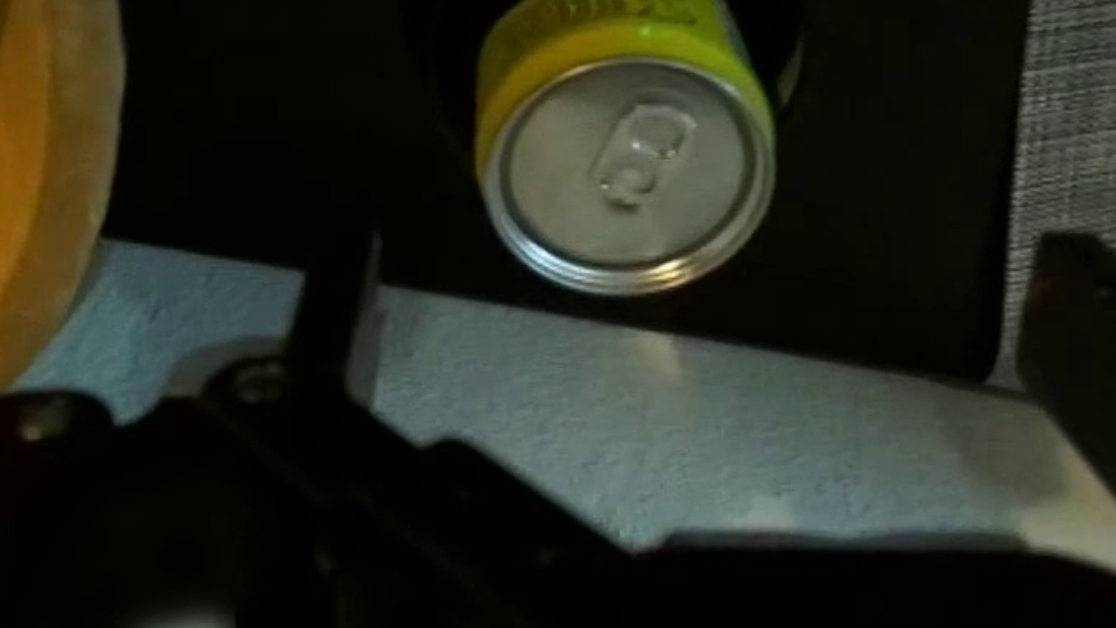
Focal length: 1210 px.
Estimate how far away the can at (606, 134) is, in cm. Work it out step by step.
Physical size ~ 5.5 cm
Edges: (476, 160), (769, 102)
Apparent size = sqrt((769 - 476)**2 + (160 - 102)**2) = 299 px
Depth = focal length * physical size / apparent size = 1210 * 5.5 / 299 = 22.3 cm
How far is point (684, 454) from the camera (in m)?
0.47
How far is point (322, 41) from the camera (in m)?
0.38
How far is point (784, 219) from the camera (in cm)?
42.2
